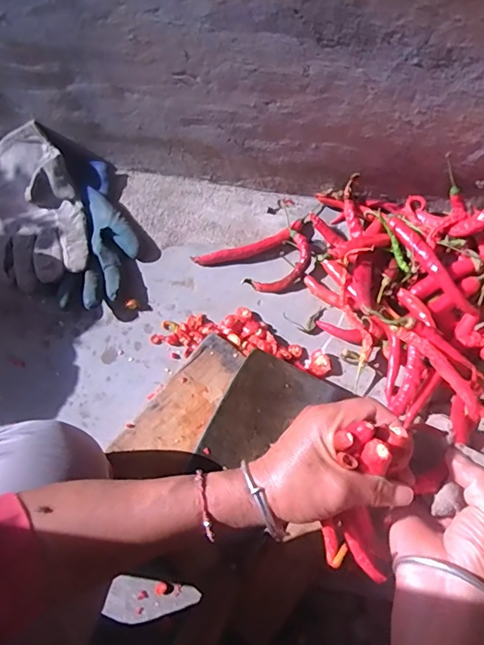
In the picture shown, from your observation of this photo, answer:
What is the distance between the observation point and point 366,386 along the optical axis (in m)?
0.554

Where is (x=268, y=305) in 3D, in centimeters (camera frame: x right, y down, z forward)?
(3.3, -2.2, 59.1)

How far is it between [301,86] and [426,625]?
474 millimetres

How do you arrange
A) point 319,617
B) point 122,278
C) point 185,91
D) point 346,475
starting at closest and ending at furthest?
point 346,475 → point 185,91 → point 122,278 → point 319,617

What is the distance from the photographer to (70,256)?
586 millimetres

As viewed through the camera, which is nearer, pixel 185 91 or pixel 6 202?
pixel 185 91

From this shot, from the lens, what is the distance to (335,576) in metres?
0.487

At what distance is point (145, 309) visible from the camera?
58.5 cm

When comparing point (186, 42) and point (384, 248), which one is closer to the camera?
point (186, 42)

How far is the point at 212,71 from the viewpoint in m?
0.492

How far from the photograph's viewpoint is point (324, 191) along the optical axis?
2.045 ft

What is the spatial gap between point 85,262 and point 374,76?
1.278 ft

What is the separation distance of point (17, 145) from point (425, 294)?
573 mm

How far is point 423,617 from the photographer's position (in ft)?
0.991

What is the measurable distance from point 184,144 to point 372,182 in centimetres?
24.7

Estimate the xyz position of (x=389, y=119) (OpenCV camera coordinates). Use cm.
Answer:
(15.9, -22.1, 51.0)

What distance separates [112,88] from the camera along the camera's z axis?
0.530m

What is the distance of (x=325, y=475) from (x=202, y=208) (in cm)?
42.6

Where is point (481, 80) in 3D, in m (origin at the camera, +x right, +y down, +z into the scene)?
(0.230, -0.234, 0.454)

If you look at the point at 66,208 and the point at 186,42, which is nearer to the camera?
the point at 186,42

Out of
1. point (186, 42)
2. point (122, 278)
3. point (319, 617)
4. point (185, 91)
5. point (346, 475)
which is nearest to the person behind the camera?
point (346, 475)

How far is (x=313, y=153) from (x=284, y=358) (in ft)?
0.830

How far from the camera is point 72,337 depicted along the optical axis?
0.581 metres
